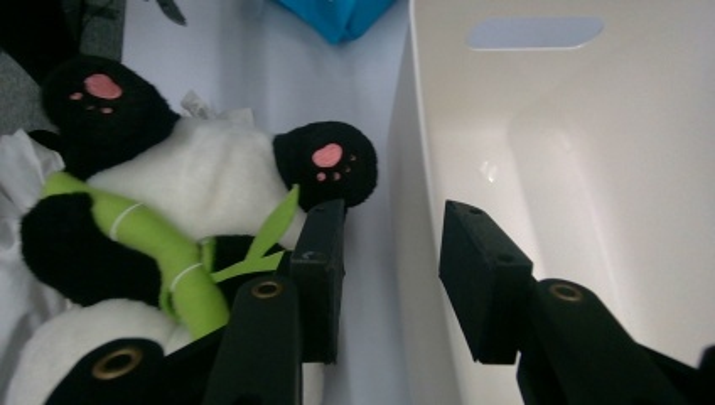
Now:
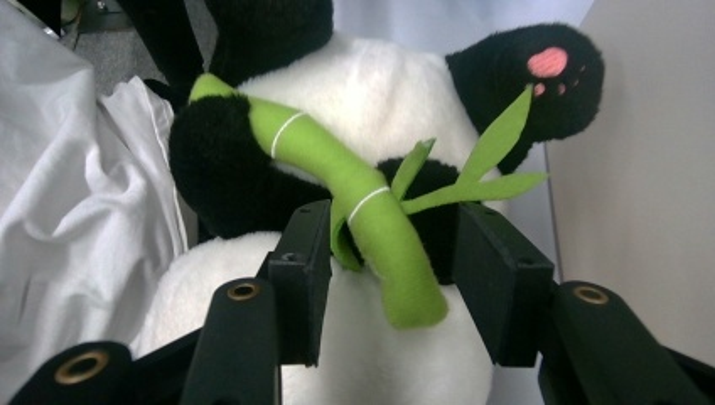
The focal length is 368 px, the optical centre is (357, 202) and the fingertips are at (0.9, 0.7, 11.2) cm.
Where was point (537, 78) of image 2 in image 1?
[318, 168]
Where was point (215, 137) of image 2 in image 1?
[59, 231]
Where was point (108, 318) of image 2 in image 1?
out of view
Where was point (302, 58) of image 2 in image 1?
[146, 150]
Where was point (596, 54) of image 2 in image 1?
[367, 144]
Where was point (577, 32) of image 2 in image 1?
[353, 127]
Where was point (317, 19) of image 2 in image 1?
[151, 124]
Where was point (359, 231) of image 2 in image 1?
[177, 299]
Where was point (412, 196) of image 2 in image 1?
[217, 269]
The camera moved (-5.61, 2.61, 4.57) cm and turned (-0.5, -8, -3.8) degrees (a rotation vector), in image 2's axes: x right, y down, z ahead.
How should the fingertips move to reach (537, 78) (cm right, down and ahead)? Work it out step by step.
Same point in image 1: (318, 168)
Lens distortion: small
Without the rotation = (318, 168) rotated by (0.5, 8, 3.8) degrees = (372, 164)
Parallax in x = 372 - 537 = -165 px
Pixels from centre = 372 - 357 = 15 px
Depth = (focal length · move right - pixels from centre · move ahead) / parallax = (368 · (-5.61) - 15 · 4.57) / (-165) = (-2064.48 - 68.55) / (-165) = -2133.03 / (-165) = 12.9 cm
Right of the camera = (x - centre x) · depth / focal length = (537 - 357) · 12.9 / 368 = 6.3 cm
Down from the camera = (y - centre y) · depth / focal length = (78 - 202) · 12.9 / 368 = -4.3 cm
Offset = (right, down, depth) - fingertips = (6.3, -4.3, 12.9) - (0.9, 0.7, 11.2) = (5.4, -5.0, 1.7) cm
Would the fingertips close on that exact spot? no
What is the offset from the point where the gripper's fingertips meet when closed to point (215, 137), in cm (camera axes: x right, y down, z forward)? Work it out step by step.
Same point in image 1: (59, 231)
Lens distortion: small
Without the rotation = (59, 231) rotated by (0.5, 8, 3.8) degrees = (135, 209)
Parallax in x = 135 - 215 = -80 px
Pixels from centre = 135 - 357 = -222 px
Depth = (focal length · move right - pixels from centre · move ahead) / parallax = (368 · (-5.61) - (-222) · 4.57) / (-80) = (-2064.48 - (-1014.54)) / (-80) = -1049.94 / (-80) = 13.1 cm
Right of the camera = (x - centre x) · depth / focal length = (215 - 357) · 13.1 / 368 = -5.1 cm
Down from the camera = (y - centre y) · depth / focal length = (137 - 202) · 13.1 / 368 = -2.3 cm
Offset = (right, down, depth) - fingertips = (-5.1, -2.3, 13.1) - (0.9, 0.7, 11.2) = (-6.0, -3.0, 1.9) cm
Would the fingertips close on that exact spot? no
